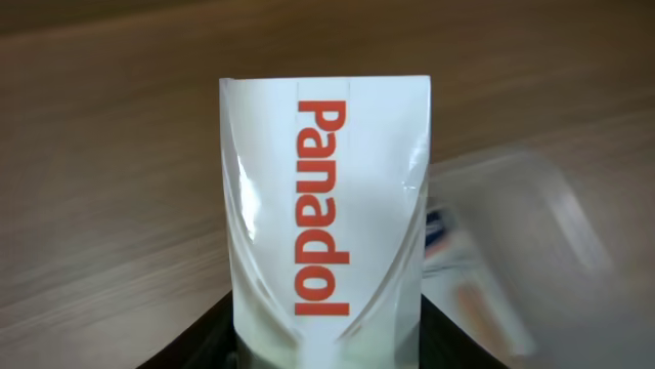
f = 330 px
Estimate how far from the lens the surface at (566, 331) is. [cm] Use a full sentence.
From where the picture was taken, the surface at (566, 331) is about 26 cm away.
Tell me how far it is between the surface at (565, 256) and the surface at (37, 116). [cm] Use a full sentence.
In the real scene, the surface at (565, 256) and the surface at (37, 116) are separated by 47 cm, point to point.
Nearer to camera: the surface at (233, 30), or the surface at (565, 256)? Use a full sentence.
Between the surface at (233, 30) and the surface at (565, 256), the one closer to the camera is the surface at (565, 256).
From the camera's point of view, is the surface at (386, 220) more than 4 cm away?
Yes
